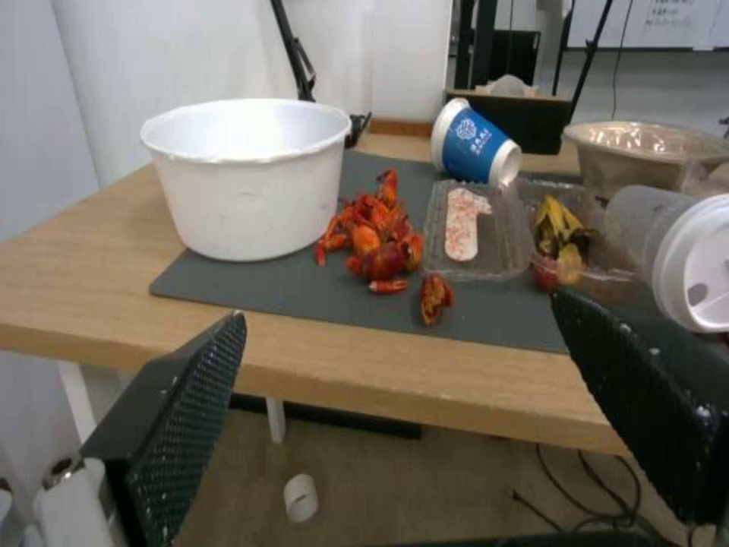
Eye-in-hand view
Is the tipped blue cup at x=475, y=144 in excess of 31 centimetres from the lens? True or false?
True
From where this photo was taken, how far away is the white bowl at x=246, y=174 (cm)? Roughly is fine. Don't use digits.
Thirty-one centimetres
how far apart the white bowl at x=246, y=174 and the tipped blue cup at x=475, y=144
Give it in cm. Roughly is fine. Don't use digits.
Thirty-two centimetres
Is the spot at x=148, y=497 nearer to the point the photo was taken from than the spot at x=228, y=352? True or false?
True
